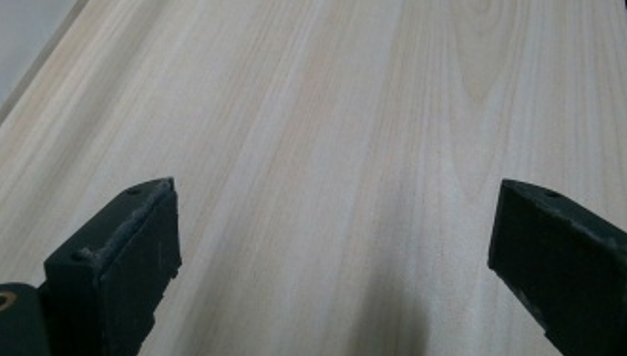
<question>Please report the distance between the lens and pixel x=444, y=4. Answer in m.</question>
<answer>Estimated at 0.187 m.</answer>
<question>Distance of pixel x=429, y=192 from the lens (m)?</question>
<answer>About 0.142 m.</answer>
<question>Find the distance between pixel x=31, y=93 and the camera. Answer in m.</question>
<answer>The depth is 0.137 m.</answer>
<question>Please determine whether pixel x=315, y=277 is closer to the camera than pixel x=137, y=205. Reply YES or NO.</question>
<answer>NO</answer>
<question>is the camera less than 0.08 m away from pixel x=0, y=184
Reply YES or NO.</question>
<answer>NO</answer>
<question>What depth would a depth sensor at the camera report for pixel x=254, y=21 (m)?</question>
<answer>Around 0.166 m.</answer>
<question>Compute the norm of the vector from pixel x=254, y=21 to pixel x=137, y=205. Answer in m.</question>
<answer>I'd say 0.115 m.</answer>
